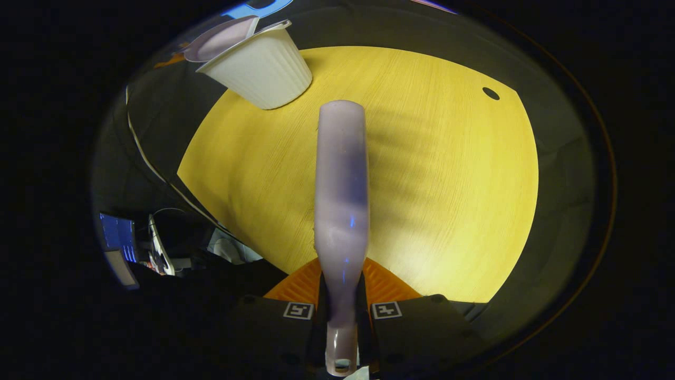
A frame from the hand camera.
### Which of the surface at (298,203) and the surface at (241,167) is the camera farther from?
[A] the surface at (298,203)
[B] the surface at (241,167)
[B] the surface at (241,167)

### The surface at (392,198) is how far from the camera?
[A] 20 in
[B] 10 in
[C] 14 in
[B] 10 in

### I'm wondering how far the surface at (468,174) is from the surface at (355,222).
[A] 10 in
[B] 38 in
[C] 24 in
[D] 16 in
[A] 10 in

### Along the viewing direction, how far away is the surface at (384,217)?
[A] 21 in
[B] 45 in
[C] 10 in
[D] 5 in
[C] 10 in

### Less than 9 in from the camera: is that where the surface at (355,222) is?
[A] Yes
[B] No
[A] Yes

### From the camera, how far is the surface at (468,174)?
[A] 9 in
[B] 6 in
[A] 9 in

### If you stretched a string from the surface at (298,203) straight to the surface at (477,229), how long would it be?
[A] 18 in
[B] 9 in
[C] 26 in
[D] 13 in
[D] 13 in

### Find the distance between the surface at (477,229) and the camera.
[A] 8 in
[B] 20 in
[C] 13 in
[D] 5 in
[A] 8 in

